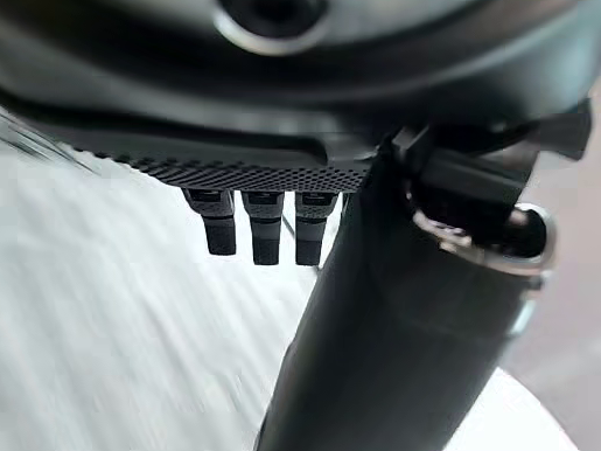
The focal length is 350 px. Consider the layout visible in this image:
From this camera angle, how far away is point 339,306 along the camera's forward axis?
72 millimetres

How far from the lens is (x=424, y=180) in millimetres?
68

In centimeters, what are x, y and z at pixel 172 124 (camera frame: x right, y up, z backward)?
(-2.3, 1.8, -6.6)

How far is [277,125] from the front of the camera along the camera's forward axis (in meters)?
0.07

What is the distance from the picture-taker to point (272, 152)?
7.5 centimetres

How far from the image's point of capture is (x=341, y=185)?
101 millimetres

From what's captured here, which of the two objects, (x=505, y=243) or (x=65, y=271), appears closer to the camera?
(x=505, y=243)

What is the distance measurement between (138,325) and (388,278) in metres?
0.88

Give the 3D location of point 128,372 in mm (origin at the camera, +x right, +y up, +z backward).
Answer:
(-366, -313, -726)

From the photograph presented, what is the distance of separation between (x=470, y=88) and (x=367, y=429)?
0.07m

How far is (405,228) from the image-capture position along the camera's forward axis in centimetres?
6.4

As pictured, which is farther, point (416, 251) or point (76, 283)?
point (76, 283)

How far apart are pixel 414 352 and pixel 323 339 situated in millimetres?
19

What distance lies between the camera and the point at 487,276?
2.36 inches

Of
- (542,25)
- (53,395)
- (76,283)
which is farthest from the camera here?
(76,283)

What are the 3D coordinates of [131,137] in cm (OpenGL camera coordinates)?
(-3.1, 1.6, -6.7)

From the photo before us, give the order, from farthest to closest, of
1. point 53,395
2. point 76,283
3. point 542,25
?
point 76,283
point 53,395
point 542,25

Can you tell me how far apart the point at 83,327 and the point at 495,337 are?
85.8 cm

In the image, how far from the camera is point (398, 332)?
2.56 inches

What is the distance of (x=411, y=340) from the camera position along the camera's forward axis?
65mm

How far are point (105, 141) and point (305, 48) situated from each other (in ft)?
0.13

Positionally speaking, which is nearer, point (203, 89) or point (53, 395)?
point (203, 89)

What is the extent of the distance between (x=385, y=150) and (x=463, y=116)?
15 mm
